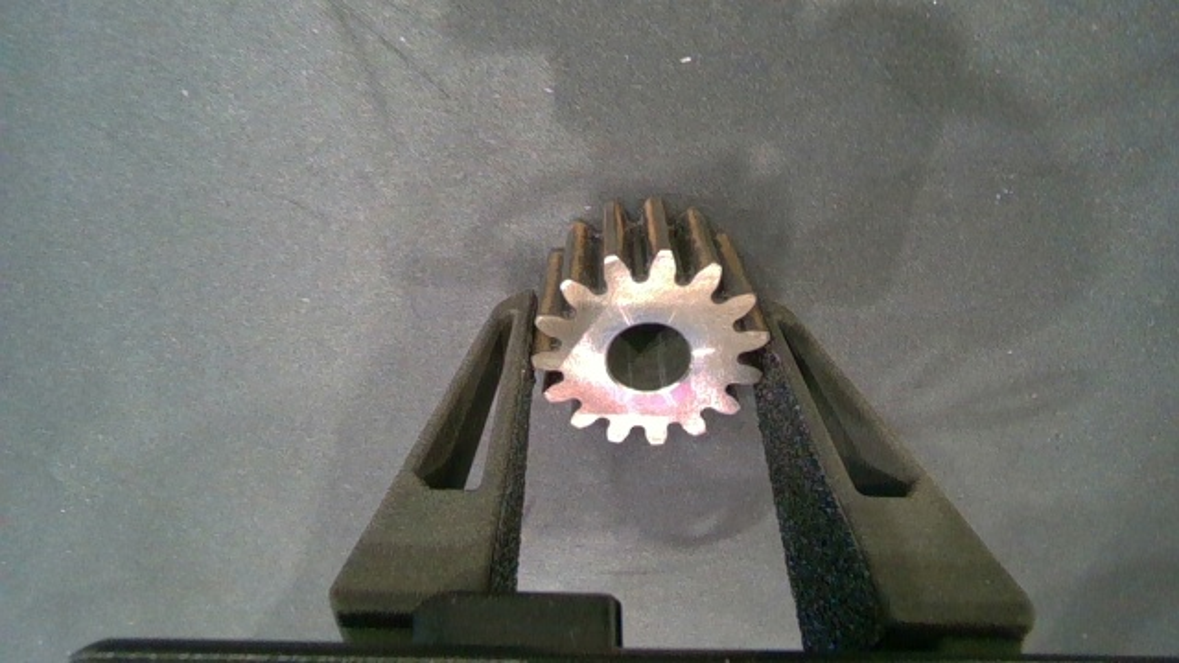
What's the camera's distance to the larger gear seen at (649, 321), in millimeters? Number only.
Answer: 105
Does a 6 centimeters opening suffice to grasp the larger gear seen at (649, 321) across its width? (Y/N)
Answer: Y
